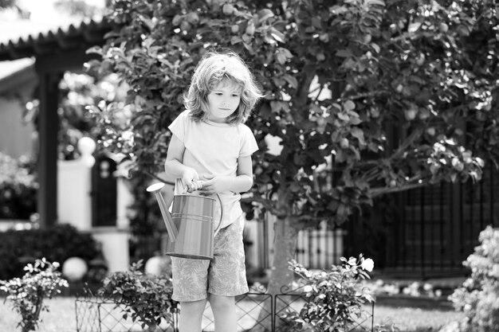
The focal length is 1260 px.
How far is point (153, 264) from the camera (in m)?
13.130
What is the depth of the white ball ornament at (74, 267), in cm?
1363.6
